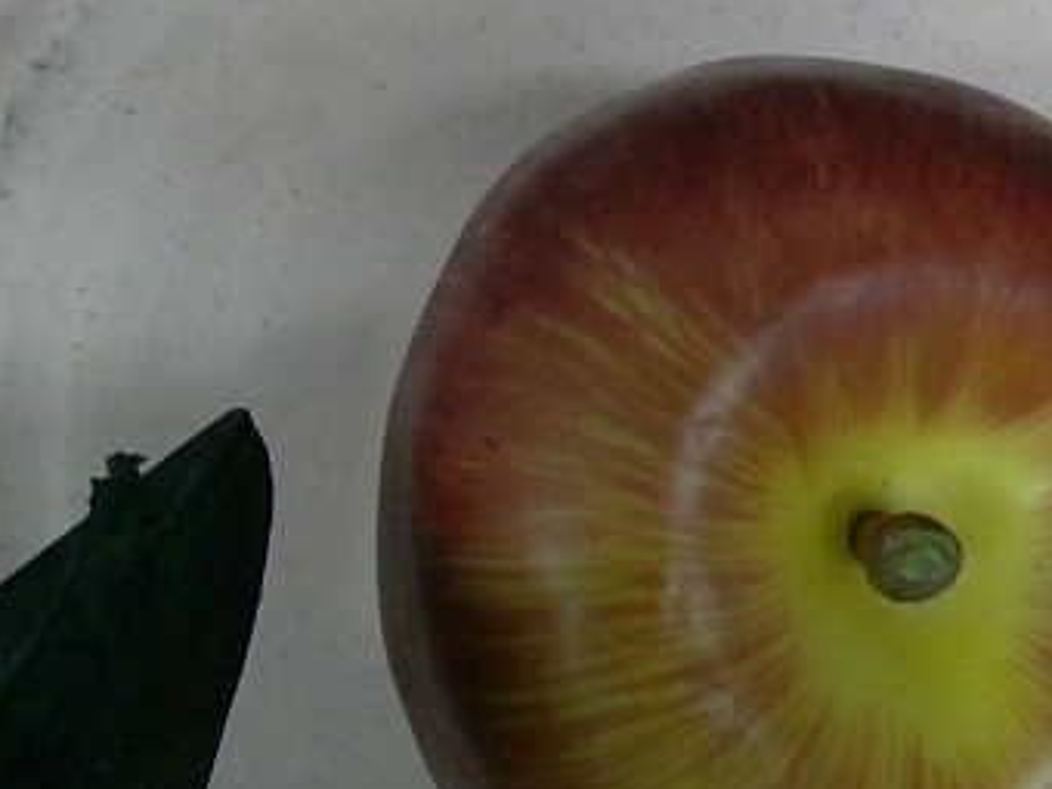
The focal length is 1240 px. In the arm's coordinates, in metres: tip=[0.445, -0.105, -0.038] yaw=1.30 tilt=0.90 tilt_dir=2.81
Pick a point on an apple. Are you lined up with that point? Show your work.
Apple: pixel (840, 505)
Spot straight below the gripper: (781, 455)
Offset right in the image ~ 0.001 m
Offset up in the image ~ -0.007 m
Image right, in the arm's axes = (cos(yaw), sin(yaw)) = (cos(1.30), sin(1.30)) = (0.267, 0.964)
Image up, in the arm's axes = (-sin(yaw), cos(yaw)) = (-0.964, 0.267)
Move = offset right * image right + offset up * image up = 0.001 * (0.267, 0.964) + (-0.007) * (-0.964, 0.267) = (0.007, -0.001) m
New position = tip + move = (0.445, -0.105) + (0.007, -0.001) = (0.452, -0.106) m
Length of the move = sqrt(0.007**2 + (-0.001)**2) = 0.007 m
Lined up (within 0.02 m)? 0.007 < 0.02, so yes
